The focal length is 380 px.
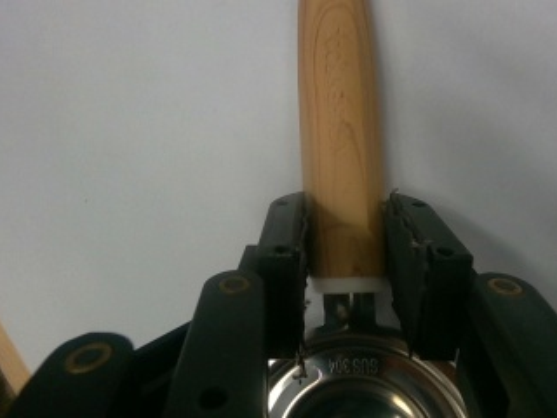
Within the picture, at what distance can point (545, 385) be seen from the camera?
0.152 feet

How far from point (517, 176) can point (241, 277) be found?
86mm

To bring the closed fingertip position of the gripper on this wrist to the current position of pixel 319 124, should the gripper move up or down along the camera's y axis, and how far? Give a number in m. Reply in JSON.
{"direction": "up", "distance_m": 0.028}

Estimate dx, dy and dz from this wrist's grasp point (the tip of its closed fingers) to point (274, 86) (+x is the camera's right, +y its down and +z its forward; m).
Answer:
(-0.019, -0.049, 0.020)

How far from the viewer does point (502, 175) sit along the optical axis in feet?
0.347

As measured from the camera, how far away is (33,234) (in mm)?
159

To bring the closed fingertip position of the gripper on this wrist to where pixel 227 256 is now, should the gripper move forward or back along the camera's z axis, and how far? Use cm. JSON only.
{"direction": "forward", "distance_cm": 2.0}

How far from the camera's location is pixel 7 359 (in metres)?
0.158

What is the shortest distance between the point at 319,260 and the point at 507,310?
0.147 ft

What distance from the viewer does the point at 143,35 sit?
152 millimetres

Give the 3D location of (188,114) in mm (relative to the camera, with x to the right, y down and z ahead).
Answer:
(-32, -35, 141)

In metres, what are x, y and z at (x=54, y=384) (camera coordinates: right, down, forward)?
(-0.031, 0.024, 0.055)

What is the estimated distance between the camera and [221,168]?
0.135 meters

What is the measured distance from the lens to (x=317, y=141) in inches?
3.81

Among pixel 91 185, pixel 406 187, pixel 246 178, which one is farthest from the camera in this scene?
pixel 91 185

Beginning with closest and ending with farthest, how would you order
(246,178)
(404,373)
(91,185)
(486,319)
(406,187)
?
(486,319) < (404,373) < (406,187) < (246,178) < (91,185)

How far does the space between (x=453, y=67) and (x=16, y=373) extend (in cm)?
19.5

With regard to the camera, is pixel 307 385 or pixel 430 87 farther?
pixel 430 87

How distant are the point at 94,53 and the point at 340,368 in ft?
0.497

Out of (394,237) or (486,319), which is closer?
(486,319)

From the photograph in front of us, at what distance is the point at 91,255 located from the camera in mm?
149

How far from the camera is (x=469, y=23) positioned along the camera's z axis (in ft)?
0.370

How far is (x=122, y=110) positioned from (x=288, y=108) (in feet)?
0.220

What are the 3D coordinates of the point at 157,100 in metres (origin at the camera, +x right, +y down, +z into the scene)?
(-0.045, -0.041, 0.146)

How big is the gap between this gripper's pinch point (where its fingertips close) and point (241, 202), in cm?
3.8

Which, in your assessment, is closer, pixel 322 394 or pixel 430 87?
pixel 322 394

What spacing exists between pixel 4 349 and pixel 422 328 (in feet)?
0.542
